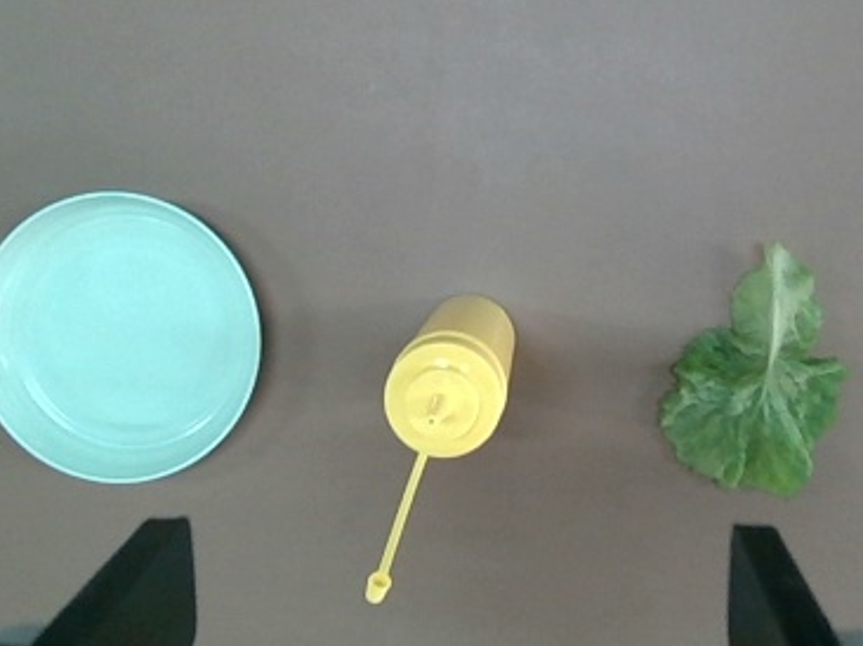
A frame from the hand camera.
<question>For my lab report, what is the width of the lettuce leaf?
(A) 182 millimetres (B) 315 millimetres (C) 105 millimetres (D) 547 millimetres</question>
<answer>(C) 105 millimetres</answer>
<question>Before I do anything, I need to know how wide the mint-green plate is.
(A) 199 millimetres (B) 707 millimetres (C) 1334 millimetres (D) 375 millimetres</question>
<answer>(A) 199 millimetres</answer>
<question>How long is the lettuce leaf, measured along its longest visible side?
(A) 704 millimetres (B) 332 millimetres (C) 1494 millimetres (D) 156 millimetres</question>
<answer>(D) 156 millimetres</answer>
